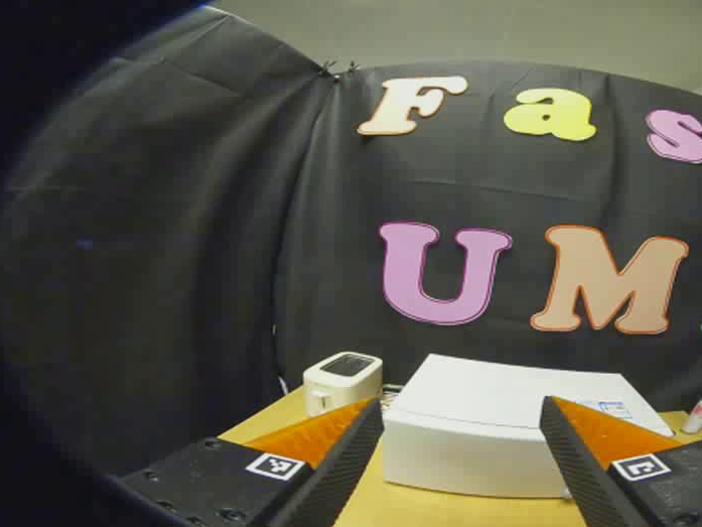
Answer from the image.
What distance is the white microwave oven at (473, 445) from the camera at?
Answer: 284 mm.
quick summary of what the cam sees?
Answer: A gripper with two dark and orange fingers faces a yellowish tabletop holding a big white boxy appliance and a small cream toaster, with colorful cutout letters on a black cloth behind.
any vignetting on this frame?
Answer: Yes, the left side and corners fall off into dark shadow.
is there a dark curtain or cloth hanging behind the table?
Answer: Yes, a black cloth hangs behind the table.
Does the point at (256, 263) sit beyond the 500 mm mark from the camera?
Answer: Yes.
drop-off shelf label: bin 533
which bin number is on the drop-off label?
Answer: The drop-off label says bin 533.
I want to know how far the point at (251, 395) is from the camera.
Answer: 821 mm.
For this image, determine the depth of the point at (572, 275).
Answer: 503 mm.
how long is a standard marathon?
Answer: A standard marathon is about 42.2 km.
